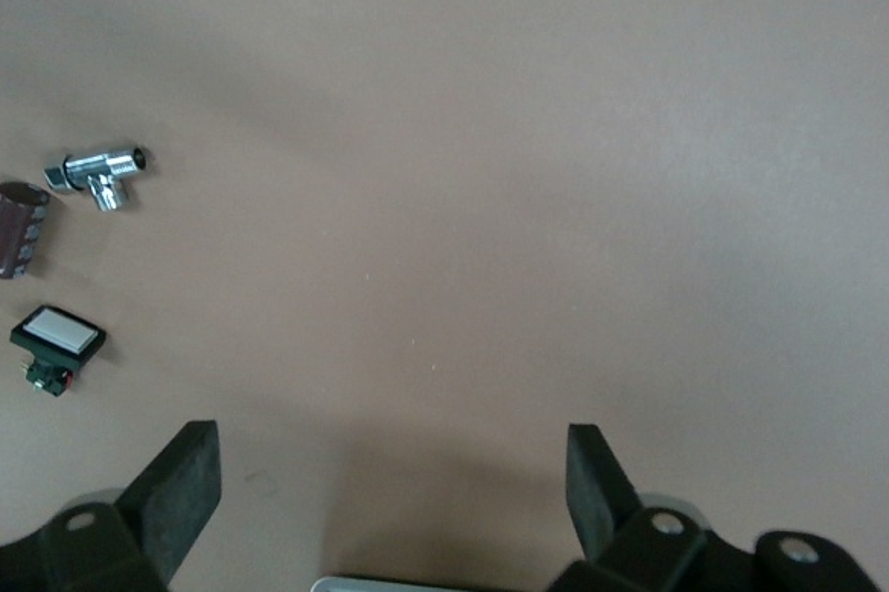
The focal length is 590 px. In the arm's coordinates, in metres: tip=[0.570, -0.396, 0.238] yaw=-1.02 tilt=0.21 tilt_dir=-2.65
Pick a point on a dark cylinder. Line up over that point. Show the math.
Dark cylinder: pixel (17, 212)
Spot straight below the gripper: (417, 217)
Error right in the picture ≈ -0.258 m
Error up in the picture ≈ 0.015 m
Picture right, in the arm's axes = (cos(yaw), sin(yaw)) = (cos(-1.02), sin(-1.02)) = (0.523, -0.852)
Picture up, in the arm's axes = (-sin(yaw), cos(yaw)) = (0.852, 0.523)
Move = error right * picture right + error up * picture up = -0.258 * (0.523, -0.852) + 0.015 * (0.852, 0.523) = (-0.122, 0.228) m
Goal = tip + move = (0.570, -0.396) + (-0.122, 0.228) = (0.448, -0.168) m
Distance to move = sqrt((-0.122)^2 + 0.228^2) = 0.259 m
Already lined up (within 0.02 m)? 0.259 >= 0.02, so no
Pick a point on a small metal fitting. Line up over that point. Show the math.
Small metal fitting: pixel (98, 172)
Spot straight below the gripper: (417, 217)
Error right in the picture ≈ -0.203 m
Error up in the picture ≈ 0.039 m
Picture right, in the arm's axes = (cos(yaw), sin(yaw)) = (cos(-1.02), sin(-1.02)) = (0.523, -0.852)
Picture up, in the arm's axes = (-sin(yaw), cos(yaw)) = (0.852, 0.523)
Move = error right * picture right + error up * picture up = -0.203 * (0.523, -0.852) + 0.039 * (0.852, 0.523) = (-0.073, 0.193) m
Goal = tip + move = (0.570, -0.396) + (-0.073, 0.193) = (0.497, -0.203) m
Distance to move = sqrt((-0.073)^2 + 0.193^2) = 0.206 m
Already lined up (within 0.02 m)? 0.206 >= 0.02, so no
